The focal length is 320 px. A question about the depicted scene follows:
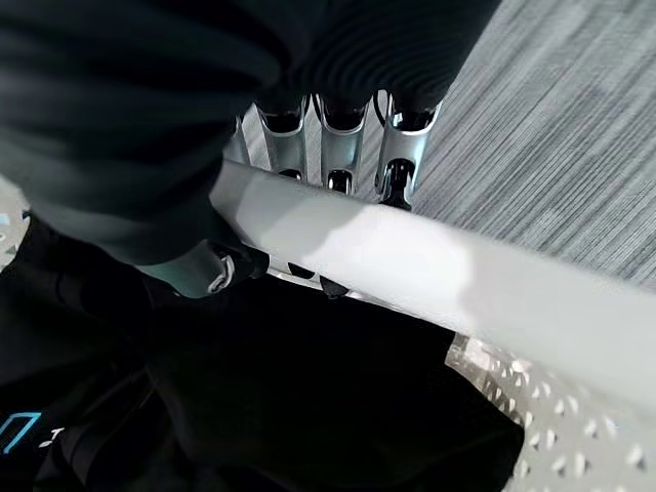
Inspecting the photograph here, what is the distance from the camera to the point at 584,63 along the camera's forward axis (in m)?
0.514

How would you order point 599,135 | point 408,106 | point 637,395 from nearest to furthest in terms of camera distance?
point 637,395, point 408,106, point 599,135

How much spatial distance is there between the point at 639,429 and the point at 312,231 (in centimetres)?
20.0

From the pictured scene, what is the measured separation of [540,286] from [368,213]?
0.042 metres

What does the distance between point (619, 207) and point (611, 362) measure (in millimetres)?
619

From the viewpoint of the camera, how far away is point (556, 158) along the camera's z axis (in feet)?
1.746

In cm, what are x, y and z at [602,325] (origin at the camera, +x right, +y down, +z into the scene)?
(5.8, 1.3, 6.5)

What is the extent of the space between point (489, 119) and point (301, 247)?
0.609 metres

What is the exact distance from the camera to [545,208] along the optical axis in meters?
0.539

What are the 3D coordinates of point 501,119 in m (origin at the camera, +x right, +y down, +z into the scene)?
(0.322, -0.242, 0.556)

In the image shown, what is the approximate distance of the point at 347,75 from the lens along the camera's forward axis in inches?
2.82

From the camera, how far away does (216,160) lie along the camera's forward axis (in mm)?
67

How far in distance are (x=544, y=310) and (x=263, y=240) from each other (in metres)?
0.072

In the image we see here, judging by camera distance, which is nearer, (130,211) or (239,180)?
(130,211)

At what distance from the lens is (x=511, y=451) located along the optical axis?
0.156 meters

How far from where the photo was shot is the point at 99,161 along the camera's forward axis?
49mm

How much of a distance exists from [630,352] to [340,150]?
99 millimetres

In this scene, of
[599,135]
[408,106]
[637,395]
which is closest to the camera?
[637,395]

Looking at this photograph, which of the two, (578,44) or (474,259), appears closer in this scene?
(474,259)

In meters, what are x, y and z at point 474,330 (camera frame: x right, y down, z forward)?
(0.040, 0.017, 0.081)

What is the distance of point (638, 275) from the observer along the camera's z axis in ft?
1.643

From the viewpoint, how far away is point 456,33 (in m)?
0.065
